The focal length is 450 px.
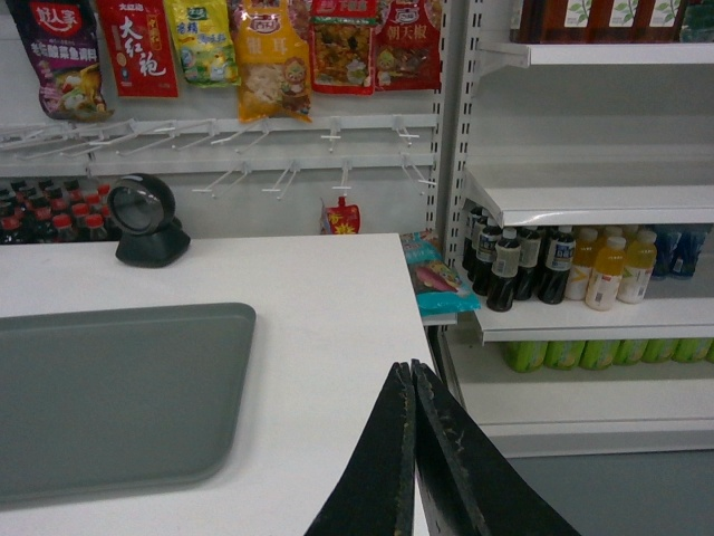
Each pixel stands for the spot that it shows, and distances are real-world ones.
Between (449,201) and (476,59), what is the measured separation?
0.351 meters

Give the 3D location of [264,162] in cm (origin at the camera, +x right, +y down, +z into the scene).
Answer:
(-25.8, -28.9, 113.5)

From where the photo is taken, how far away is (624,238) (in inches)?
40.29

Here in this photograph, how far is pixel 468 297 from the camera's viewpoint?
0.988 m

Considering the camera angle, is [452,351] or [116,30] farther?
[452,351]

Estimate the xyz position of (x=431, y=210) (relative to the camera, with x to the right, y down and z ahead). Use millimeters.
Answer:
(177, -181, 1233)

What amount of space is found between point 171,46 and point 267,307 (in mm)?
726

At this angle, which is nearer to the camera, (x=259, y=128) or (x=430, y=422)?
(x=430, y=422)

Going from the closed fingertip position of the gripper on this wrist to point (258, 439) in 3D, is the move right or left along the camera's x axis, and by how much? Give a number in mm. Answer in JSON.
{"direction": "left", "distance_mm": 107}

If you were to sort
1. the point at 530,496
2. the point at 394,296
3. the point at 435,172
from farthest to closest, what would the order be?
the point at 435,172, the point at 394,296, the point at 530,496

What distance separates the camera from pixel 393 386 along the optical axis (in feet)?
0.294

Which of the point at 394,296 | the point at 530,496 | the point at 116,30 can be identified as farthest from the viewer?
the point at 116,30

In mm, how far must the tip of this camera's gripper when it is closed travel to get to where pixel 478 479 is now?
36

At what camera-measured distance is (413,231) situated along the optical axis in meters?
1.260

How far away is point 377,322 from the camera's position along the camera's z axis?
56.2cm

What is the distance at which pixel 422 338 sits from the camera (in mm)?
533

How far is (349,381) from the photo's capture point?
0.471 meters

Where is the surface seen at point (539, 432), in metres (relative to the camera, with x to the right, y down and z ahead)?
(0.430, 0.390, 1.114)

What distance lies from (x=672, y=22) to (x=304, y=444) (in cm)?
97.4

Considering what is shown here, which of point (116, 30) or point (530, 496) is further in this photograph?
point (116, 30)

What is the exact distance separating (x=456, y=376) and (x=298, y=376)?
825 mm

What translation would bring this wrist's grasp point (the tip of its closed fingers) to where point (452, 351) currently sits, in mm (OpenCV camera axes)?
(243, 198, 1219)

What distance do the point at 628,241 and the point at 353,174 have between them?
0.687 meters

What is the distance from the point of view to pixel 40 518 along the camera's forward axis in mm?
344

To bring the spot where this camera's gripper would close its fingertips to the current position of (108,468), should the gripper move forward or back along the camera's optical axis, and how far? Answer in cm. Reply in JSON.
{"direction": "forward", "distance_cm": 27.5}

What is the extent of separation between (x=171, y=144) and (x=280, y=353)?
0.822 meters

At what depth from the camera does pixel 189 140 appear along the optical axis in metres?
1.104
